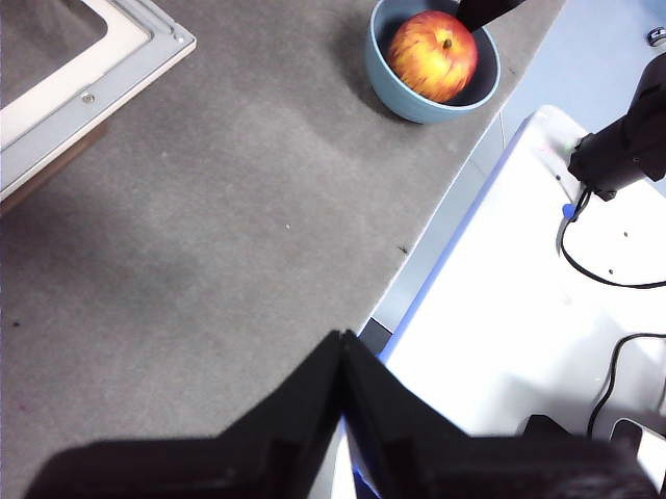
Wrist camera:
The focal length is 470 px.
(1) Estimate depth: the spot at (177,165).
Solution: About 13.6in from the camera.
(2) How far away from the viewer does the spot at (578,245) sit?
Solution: Depth: 17.7in.
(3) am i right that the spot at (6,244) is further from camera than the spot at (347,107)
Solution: No.
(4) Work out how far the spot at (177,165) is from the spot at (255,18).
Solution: About 6.1in, straight-line.
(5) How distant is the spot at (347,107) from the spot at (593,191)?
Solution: Estimated: 10.2in.
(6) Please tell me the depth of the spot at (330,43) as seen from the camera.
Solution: Roughly 16.7in from the viewpoint.
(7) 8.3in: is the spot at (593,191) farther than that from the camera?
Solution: Yes.
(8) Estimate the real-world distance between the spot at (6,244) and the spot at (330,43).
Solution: Best guess: 11.8in.
